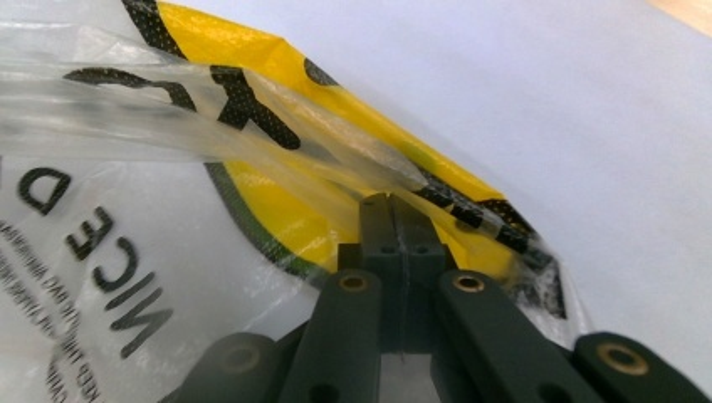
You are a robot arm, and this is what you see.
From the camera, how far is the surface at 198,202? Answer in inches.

about 5.1 in

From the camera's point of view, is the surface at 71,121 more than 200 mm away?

no

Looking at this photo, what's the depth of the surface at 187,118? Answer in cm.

about 13.2 cm

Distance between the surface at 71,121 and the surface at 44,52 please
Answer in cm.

about 3.3 cm

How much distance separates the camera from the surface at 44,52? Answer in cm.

about 13.7 cm

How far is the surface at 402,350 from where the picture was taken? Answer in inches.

about 3.1 in

